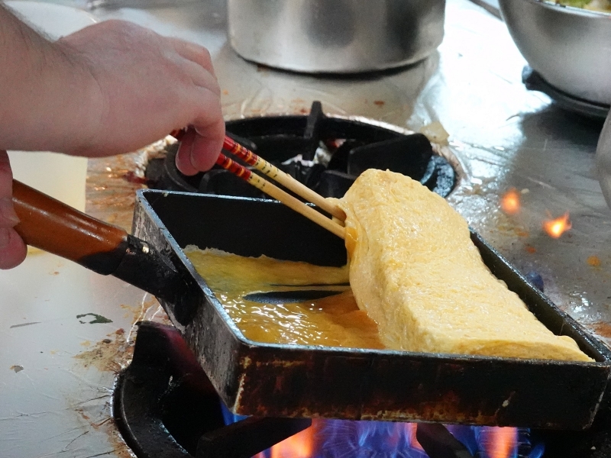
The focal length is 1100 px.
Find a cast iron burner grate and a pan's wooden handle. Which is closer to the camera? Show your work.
Cast iron burner grate: at (313, 156), depth ≈ 101.6 cm
Pan's wooden handle: at (100, 247), depth ≈ 60.4 cm
Compare the depths: 60.4 < 101.6
Closer to the camera: pan's wooden handle
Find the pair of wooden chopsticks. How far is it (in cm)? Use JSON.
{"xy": [276, 189], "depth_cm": 71.1}
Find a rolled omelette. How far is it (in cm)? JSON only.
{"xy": [433, 277], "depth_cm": 67.5}
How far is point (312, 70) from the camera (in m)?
1.232
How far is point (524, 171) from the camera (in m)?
1.018
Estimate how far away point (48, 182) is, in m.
0.843
